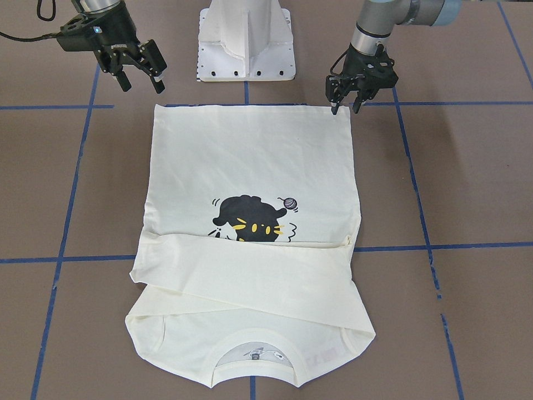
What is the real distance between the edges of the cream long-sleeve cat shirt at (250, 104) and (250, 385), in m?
0.66
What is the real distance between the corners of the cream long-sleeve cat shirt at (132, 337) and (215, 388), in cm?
18.7
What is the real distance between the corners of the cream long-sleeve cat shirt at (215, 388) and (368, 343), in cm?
31.1
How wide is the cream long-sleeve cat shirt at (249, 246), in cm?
45.7
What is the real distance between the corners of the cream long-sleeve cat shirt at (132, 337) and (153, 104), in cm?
55.9
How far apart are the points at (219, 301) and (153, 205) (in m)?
0.27
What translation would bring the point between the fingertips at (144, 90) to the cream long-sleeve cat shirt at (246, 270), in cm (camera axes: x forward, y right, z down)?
0.9, 21.4, 37.9
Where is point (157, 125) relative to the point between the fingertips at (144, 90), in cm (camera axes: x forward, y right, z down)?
14.5, -1.8, 4.4
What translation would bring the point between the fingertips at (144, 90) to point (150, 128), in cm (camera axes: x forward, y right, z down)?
15.5, -3.7, 4.9
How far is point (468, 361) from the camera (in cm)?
75.8
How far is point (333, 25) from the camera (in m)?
1.13
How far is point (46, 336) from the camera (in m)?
0.75
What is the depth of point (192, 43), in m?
1.08
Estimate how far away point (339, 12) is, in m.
1.16
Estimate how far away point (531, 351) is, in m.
0.78
